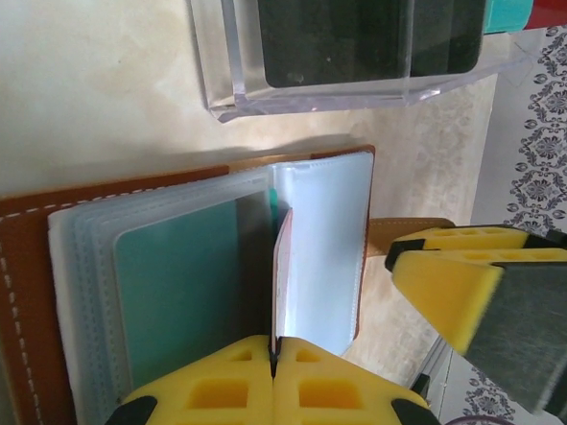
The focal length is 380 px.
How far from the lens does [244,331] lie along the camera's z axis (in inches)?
4.33

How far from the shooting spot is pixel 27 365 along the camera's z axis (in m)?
0.07

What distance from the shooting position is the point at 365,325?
0.778 feet

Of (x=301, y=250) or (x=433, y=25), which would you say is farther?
(x=301, y=250)

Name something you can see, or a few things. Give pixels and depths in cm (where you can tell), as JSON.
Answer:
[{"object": "clear tray", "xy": [229, 92]}, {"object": "open card holder", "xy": [18, 274], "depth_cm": 6.4}, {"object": "teal card", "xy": [181, 294], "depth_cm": 8.9}, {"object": "dark grey card", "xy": [354, 35]}]

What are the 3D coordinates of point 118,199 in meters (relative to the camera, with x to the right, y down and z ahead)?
(-0.034, -0.003, 0.077)

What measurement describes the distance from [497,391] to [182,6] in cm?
72.3

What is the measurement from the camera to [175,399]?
62mm

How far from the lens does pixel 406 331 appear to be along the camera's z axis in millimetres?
336

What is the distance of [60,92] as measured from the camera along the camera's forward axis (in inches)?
2.68

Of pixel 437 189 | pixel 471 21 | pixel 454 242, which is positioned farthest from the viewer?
pixel 437 189

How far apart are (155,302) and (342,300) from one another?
4.12 inches

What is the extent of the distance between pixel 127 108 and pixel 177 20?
0.02 metres

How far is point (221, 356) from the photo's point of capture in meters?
0.08

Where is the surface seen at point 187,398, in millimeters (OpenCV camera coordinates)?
(-17, 33, 65)

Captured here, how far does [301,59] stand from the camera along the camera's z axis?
0.10 meters

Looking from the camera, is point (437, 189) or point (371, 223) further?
point (437, 189)

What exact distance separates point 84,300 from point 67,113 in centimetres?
3.6
